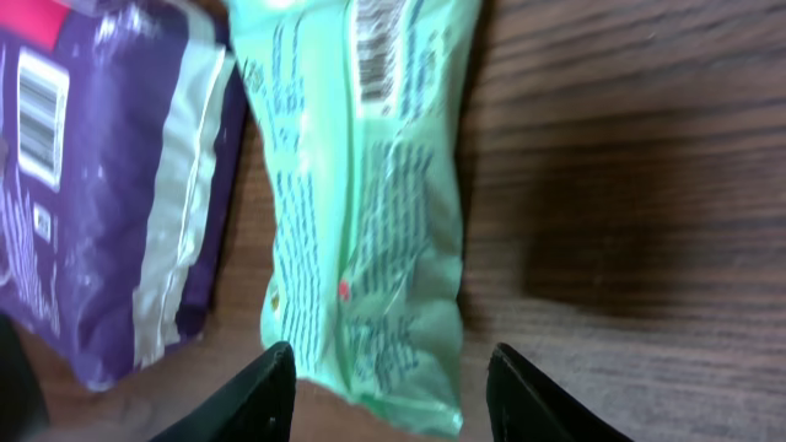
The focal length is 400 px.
If the hand keeps moving straight where it points, how far until the fingertips are level with the purple packet seen at <124, 98>? Measure in centimetres. Digits only.
3.7

If the hand keeps moving straight where it points, how far until the fingertips are level with the teal packet seen at <353, 63>? Measure in centimetres. Digits only.
2.7

You're trying to reach the purple packet seen at <124, 98>. Move left or right?
left

